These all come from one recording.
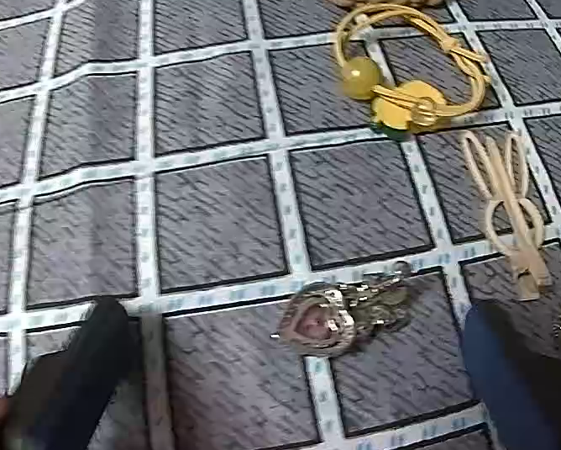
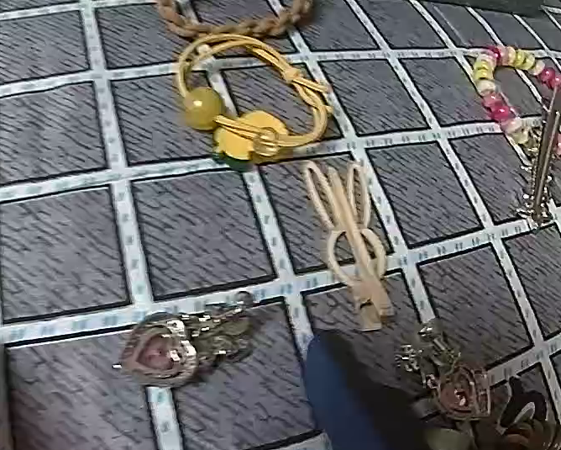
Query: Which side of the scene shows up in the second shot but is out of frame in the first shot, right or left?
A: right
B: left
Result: A
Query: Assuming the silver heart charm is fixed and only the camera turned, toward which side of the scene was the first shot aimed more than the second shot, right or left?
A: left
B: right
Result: A
